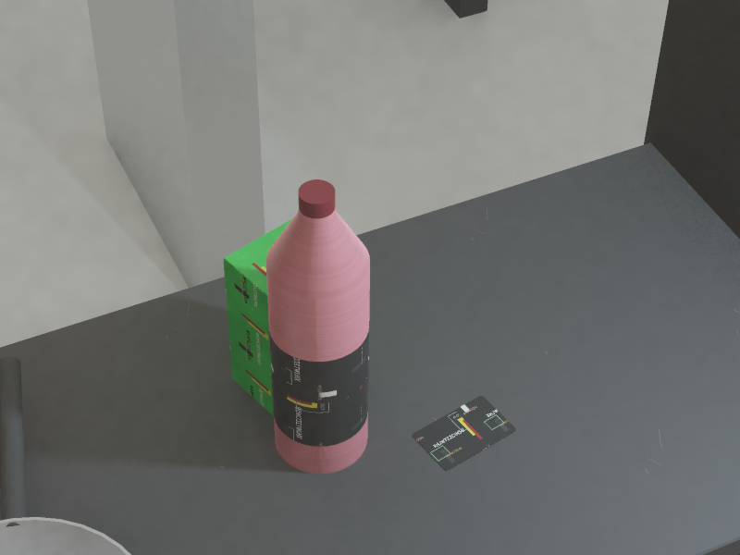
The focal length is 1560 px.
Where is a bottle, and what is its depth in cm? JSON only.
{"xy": [319, 336], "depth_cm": 131.6}
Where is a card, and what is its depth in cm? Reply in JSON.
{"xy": [463, 433], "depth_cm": 148.3}
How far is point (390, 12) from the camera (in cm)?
358.1
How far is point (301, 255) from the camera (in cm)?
127.6
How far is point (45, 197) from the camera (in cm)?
311.9
